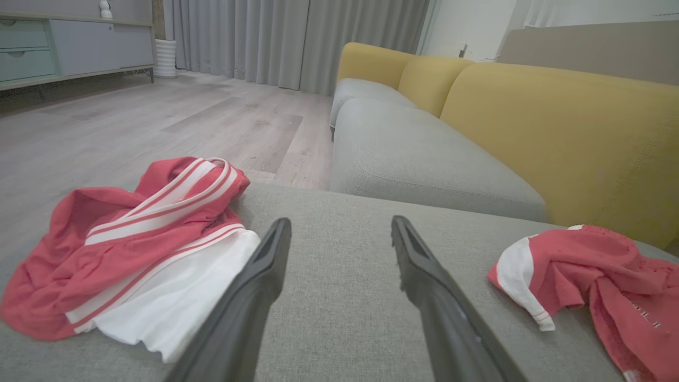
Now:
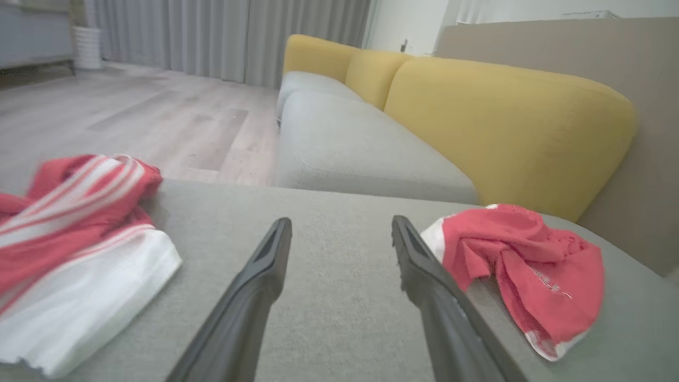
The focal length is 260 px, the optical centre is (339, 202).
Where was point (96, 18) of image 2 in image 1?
[172, 31]
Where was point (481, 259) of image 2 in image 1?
[574, 286]
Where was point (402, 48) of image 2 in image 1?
[461, 53]
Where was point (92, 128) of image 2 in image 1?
[167, 130]
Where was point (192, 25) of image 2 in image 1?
[255, 36]
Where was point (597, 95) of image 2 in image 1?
out of view
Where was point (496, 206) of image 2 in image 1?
[581, 227]
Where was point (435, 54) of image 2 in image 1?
[498, 59]
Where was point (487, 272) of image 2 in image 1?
[581, 301]
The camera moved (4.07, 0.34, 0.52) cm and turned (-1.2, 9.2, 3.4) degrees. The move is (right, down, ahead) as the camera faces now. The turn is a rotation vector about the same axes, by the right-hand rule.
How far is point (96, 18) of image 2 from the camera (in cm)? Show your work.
Same point in image 1: (172, 31)
Lens distortion: too large to triangulate
Depth by eye ≈ 266.4 cm
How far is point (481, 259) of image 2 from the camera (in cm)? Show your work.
Same point in image 1: (574, 286)
Lens distortion: too large to triangulate
Depth by eye ≈ 27.8 cm
